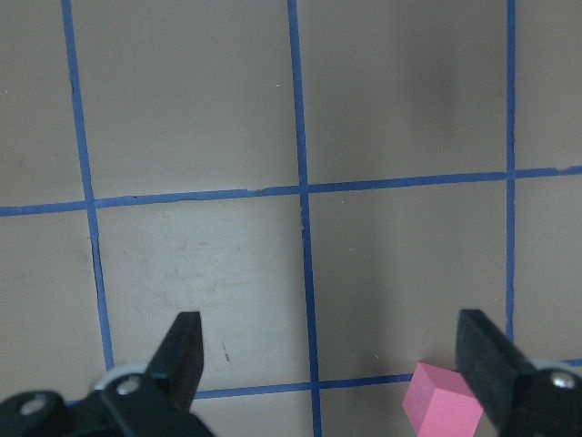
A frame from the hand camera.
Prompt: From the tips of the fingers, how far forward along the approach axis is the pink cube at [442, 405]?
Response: About 25.7cm.

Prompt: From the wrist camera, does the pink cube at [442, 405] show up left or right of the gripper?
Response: Right.

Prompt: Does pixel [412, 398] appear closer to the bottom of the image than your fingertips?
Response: Yes.

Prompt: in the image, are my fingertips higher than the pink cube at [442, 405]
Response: Yes.

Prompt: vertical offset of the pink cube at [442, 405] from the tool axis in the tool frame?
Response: Down by 21.9cm.

